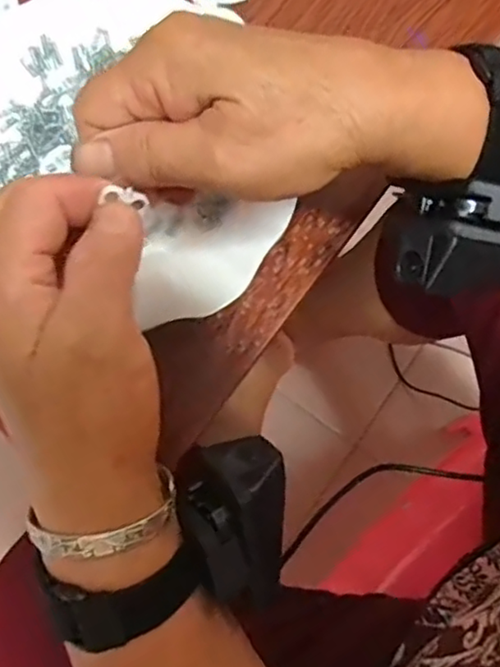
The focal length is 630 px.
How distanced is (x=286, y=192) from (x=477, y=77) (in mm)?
81

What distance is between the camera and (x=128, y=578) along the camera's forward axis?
0.713ft

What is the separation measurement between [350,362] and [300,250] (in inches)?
21.44

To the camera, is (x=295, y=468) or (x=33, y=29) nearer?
(x=33, y=29)

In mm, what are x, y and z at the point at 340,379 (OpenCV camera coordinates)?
(120, 62, 848)

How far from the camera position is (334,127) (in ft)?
0.709

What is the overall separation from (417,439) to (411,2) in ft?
2.006

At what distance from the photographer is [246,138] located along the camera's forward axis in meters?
0.209

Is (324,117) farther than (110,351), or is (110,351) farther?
(324,117)

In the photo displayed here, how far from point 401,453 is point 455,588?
540mm

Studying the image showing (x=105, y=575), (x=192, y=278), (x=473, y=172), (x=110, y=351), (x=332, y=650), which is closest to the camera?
(x=110, y=351)

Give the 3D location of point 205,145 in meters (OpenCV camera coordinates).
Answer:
(-0.015, -0.062, 0.210)

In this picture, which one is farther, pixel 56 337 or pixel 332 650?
pixel 332 650

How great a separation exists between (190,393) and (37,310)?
11.4cm

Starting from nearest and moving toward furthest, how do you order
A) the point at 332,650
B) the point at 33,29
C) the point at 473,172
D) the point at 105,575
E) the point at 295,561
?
1. the point at 105,575
2. the point at 473,172
3. the point at 33,29
4. the point at 332,650
5. the point at 295,561

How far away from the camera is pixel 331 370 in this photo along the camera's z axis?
0.845 metres

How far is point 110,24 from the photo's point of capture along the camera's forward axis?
331mm

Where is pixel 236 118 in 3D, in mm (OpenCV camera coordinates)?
(-5, -70, 206)

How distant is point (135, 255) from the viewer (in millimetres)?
215

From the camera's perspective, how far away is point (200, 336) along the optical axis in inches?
11.94

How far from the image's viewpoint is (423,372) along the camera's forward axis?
844mm

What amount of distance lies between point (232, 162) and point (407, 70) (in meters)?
0.071

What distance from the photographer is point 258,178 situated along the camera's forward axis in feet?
0.718
